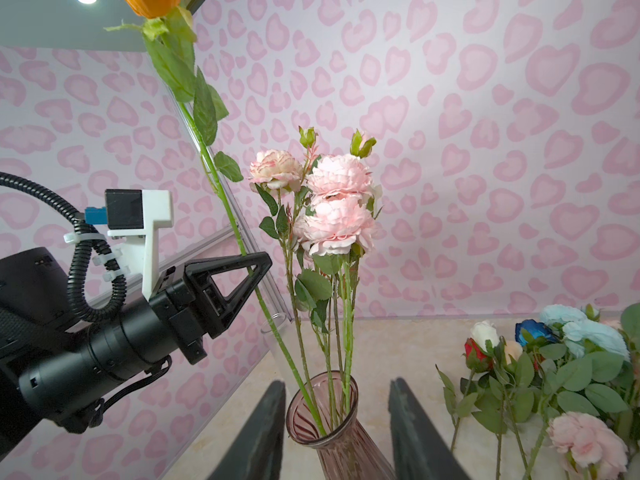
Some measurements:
**Question:** How far the fingers are from the vase near x=352, y=459? [m] Leave out the unit.
**Answer:** 0.307

**Question:** How far forward, along the gripper's axis, is the pale pink bloom near x=581, y=435 from the tips of the jaws? [m] Leave out the unit.
**Answer:** 0.130

**Question:** Am I supposed to move up or down in my camera frame to point at the pale pink bloom near x=581, y=435?
**Answer:** down

**Question:** Does the end effector need a leftward or rightward shift to align with the pale pink bloom near x=581, y=435?
**Answer:** right

